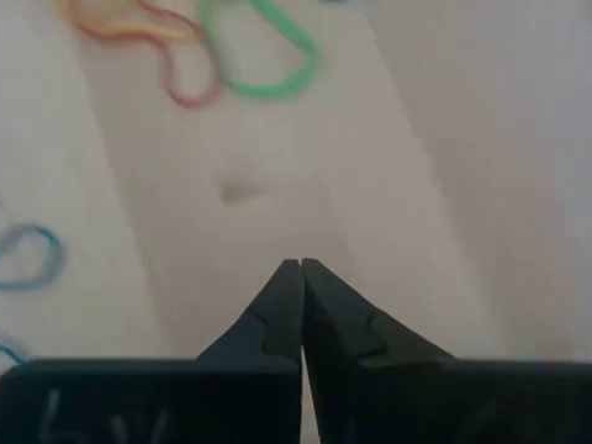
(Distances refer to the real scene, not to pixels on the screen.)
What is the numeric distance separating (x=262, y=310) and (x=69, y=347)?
0.488 feet

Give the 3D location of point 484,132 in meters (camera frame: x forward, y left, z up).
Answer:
(0.190, -0.084, 0.041)

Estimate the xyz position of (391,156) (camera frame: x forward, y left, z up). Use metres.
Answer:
(0.189, -0.043, 0.030)

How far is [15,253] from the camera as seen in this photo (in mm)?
182

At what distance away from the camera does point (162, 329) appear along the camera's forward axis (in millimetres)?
179

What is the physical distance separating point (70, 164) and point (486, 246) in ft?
0.65

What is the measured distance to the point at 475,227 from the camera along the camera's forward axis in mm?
185

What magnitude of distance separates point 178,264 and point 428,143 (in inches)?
5.03

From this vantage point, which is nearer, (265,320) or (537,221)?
(265,320)

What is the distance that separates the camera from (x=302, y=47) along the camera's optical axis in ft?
0.64

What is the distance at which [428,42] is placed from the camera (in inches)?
7.66

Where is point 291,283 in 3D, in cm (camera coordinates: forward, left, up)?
(9.1, 0.1, -1.4)

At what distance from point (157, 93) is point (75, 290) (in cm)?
10.3

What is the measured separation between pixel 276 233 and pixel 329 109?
0.209 ft

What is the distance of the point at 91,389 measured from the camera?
3.2cm

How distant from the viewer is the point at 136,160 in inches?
7.38

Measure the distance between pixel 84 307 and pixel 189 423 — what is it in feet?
0.57

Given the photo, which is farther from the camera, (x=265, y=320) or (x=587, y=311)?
(x=587, y=311)

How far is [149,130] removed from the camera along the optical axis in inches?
7.45

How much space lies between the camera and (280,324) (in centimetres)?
7.1

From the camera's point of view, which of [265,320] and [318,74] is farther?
[318,74]
